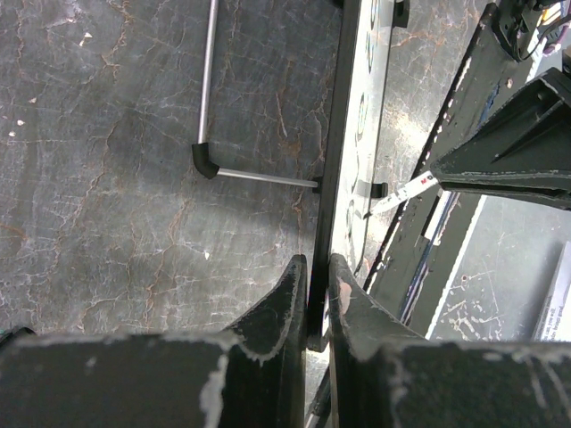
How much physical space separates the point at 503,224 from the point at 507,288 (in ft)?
0.32

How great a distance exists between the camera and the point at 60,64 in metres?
0.22

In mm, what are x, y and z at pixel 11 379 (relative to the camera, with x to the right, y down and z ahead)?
(-23, 14, 35)

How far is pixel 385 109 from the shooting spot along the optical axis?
1.164 ft

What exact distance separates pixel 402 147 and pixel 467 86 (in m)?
0.12

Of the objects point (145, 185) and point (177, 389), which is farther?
point (145, 185)

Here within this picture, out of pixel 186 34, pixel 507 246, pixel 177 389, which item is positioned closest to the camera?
pixel 177 389

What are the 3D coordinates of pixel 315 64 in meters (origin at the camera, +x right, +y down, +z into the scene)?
(0.025, -0.120, 0.308)

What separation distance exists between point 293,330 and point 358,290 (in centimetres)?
3.0

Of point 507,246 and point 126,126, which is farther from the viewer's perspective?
point 507,246

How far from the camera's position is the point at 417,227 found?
40.2 centimetres

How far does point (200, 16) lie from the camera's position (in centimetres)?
25.8

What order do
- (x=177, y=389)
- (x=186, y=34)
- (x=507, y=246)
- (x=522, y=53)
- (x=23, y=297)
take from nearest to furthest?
(x=177, y=389)
(x=23, y=297)
(x=186, y=34)
(x=522, y=53)
(x=507, y=246)

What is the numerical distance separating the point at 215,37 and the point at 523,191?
22.0 cm

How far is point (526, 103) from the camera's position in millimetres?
209

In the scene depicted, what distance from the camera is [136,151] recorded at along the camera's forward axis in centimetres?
25.0

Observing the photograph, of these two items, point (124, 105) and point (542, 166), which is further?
point (124, 105)

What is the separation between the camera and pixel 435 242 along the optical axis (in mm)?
414

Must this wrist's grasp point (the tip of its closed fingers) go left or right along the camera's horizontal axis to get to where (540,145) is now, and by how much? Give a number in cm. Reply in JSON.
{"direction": "right", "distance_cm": 13.0}

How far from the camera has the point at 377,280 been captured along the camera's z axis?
37.9 cm

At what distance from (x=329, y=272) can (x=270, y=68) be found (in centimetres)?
21.0

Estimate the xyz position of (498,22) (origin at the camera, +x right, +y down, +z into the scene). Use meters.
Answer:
(0.244, -0.220, 0.419)

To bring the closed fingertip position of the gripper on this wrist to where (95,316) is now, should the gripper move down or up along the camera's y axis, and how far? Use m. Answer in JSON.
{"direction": "down", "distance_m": 0.044}

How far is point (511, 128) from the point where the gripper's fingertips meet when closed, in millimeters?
154

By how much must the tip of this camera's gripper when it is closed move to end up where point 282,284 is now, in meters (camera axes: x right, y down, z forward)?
(-0.013, 0.001, -0.037)

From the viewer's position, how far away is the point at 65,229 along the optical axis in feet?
0.78

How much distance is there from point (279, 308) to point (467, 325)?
18.32 inches
